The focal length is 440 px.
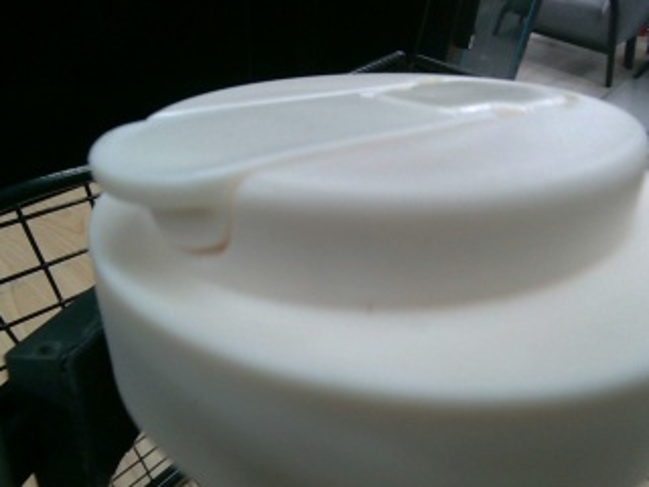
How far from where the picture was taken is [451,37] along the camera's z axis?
113.4cm

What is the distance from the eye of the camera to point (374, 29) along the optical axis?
1.15 metres

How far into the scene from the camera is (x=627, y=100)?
2.32m

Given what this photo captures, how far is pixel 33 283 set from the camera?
0.29 m

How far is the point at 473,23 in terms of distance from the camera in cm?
111.9
